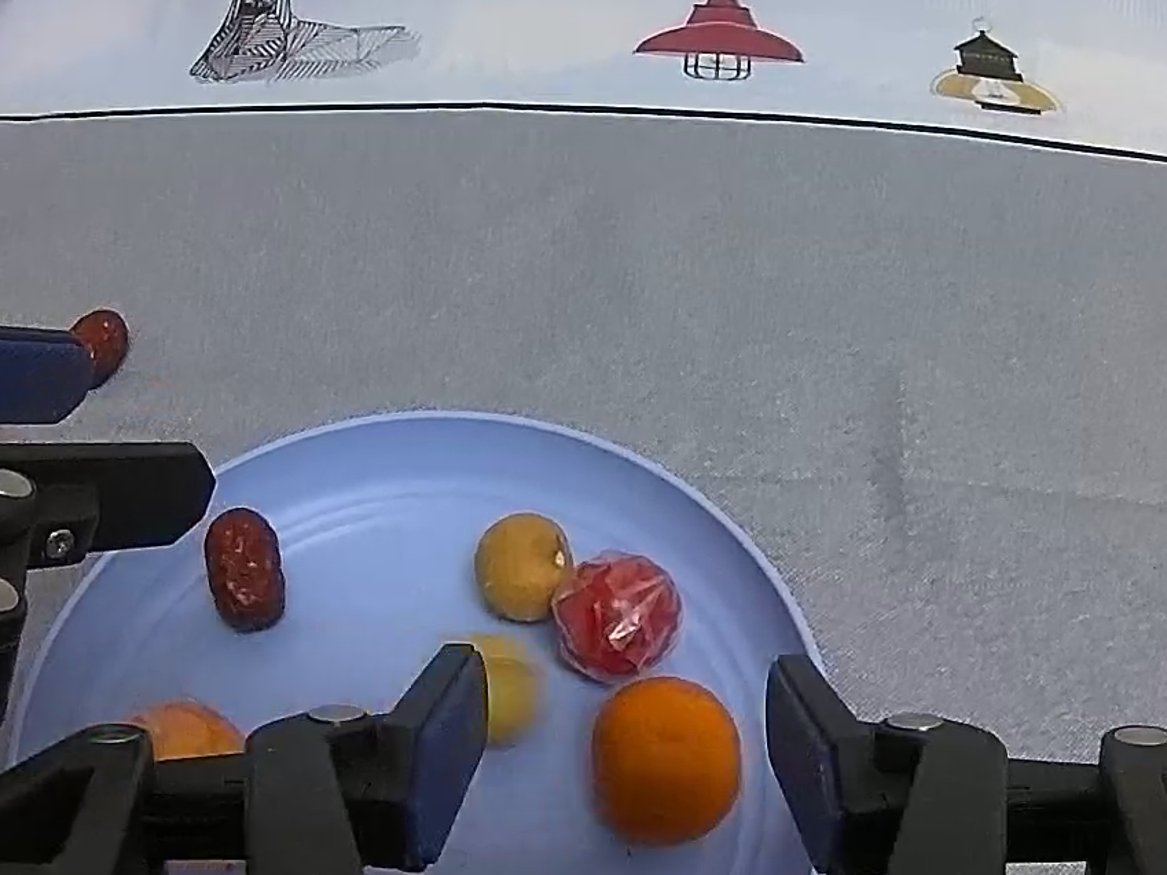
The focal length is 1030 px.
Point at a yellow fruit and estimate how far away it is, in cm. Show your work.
Pixel: (525, 563)
Edge pixels: (494, 613), (543, 517)
Apparent size = √((543 − 494)² + (613 − 517)²) = 108 px
Actual size ≈ 2.8 cm
Depth = focal length × actual size ÷ apparent size = 1030 × 2.8 ÷ 108 = 26.7 cm
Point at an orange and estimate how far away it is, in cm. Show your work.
Pixel: (663, 736)
Edge pixels: (593, 761), (740, 761)
Apparent size = 740 − 593 = 147 px
Actual size ≈ 3.3 cm
Depth = focal length × actual size ÷ apparent size = 1030 × 3.3 ÷ 147 = 23.1 cm
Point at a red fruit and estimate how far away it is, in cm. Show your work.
Pixel: (617, 612)
Edge pixels: (557, 631), (679, 600)
Apparent size = √((679 − 557)² + (631 − 600)²) = 126 px
Actual size ≈ 3.1 cm
Depth = focal length × actual size ÷ apparent size = 1030 × 3.1 ÷ 126 = 25.3 cm
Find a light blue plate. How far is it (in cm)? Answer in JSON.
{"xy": [380, 506], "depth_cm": 29.1}
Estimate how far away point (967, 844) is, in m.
0.074
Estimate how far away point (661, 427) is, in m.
0.322
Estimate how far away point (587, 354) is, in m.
0.345
